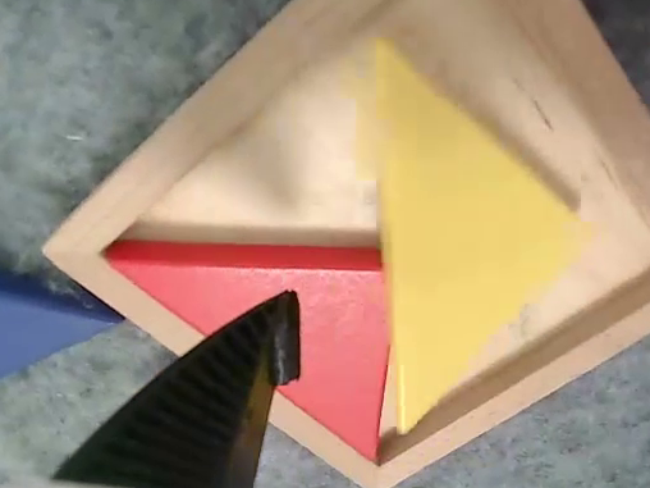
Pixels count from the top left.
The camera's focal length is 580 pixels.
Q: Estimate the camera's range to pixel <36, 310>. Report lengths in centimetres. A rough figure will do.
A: 15cm.
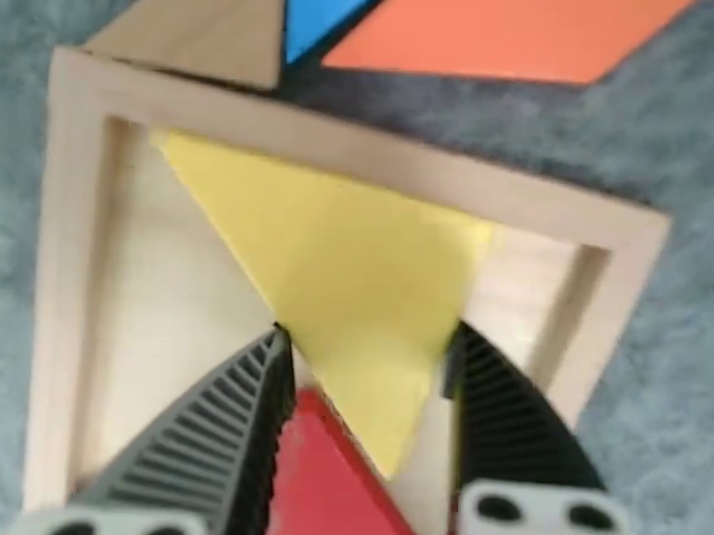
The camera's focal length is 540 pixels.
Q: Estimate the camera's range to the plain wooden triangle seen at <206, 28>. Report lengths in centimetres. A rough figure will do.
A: 9cm.
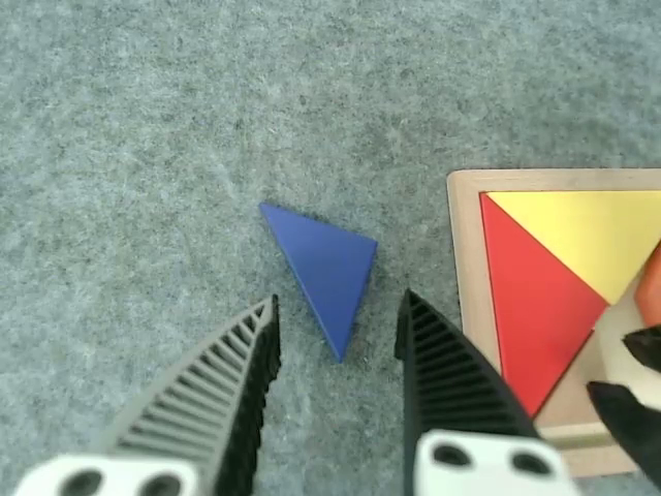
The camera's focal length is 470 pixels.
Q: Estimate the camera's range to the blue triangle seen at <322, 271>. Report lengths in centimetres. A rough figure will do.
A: 17cm.
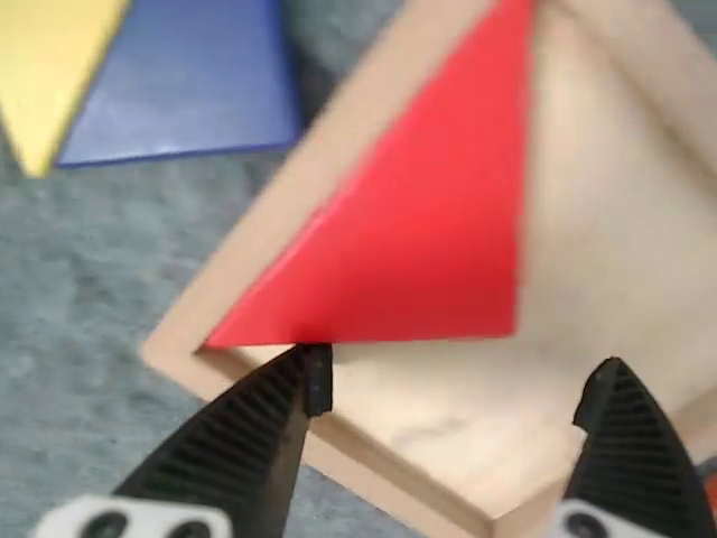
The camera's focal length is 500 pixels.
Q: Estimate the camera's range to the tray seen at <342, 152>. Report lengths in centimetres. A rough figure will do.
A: 9cm.
